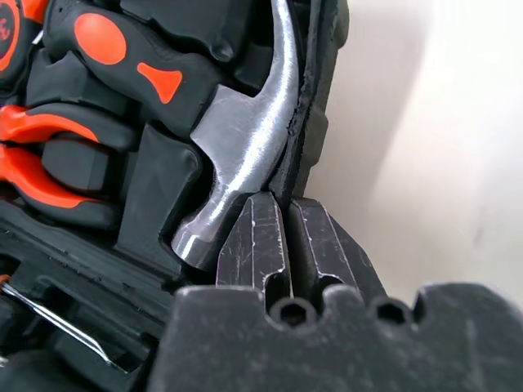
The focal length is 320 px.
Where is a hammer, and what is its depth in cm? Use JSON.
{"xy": [245, 139], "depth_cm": 10.7}
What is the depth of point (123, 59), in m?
0.129
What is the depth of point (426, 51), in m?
0.144
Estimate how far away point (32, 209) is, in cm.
16.4
